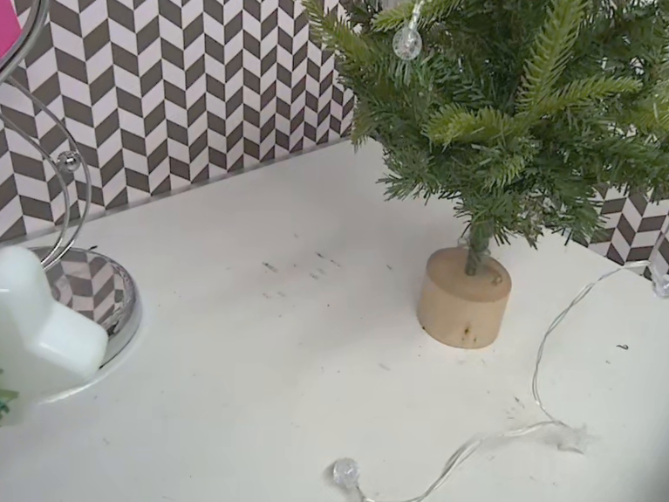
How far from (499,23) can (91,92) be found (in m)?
0.40

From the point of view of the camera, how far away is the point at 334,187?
2.238ft

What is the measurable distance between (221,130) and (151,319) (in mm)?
284

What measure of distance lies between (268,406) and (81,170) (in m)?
0.32

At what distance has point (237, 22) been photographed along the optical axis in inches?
25.49

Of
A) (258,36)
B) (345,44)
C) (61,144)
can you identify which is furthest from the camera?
(258,36)

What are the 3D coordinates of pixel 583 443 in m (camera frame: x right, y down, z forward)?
(0.186, 0.132, 0.440)

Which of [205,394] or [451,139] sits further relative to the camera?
[205,394]

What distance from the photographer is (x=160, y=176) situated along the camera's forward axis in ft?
2.18

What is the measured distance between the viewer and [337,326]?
1.653 ft

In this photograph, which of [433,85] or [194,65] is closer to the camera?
[433,85]

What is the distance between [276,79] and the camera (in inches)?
28.57

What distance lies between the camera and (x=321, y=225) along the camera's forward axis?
61.9 centimetres

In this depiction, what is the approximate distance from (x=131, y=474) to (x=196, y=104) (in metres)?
0.40

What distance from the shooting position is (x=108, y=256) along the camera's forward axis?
52.6 centimetres

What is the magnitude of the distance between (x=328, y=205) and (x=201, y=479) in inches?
13.02

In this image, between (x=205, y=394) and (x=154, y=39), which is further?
(x=154, y=39)

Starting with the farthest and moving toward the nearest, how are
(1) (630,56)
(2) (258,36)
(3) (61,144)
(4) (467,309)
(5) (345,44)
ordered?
(2) (258,36), (3) (61,144), (4) (467,309), (5) (345,44), (1) (630,56)

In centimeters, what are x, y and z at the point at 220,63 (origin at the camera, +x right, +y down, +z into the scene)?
(-12.7, -20.0, 65.5)

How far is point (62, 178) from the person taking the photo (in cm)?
58.9

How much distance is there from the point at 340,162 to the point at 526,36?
1.320ft

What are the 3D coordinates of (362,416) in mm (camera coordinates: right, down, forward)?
(22, 110, 433)

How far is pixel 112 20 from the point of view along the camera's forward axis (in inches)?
21.67
